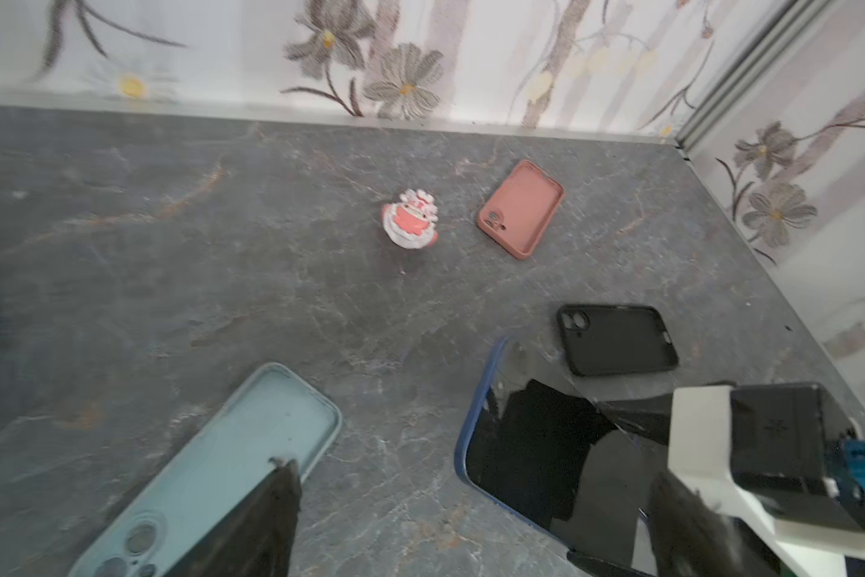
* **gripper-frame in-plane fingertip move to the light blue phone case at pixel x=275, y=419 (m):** 0.143 to the left, then 0.147 down
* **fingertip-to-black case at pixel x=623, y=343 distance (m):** 0.402
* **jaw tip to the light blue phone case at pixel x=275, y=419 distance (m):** 0.258
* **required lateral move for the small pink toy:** left
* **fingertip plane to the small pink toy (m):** 0.310
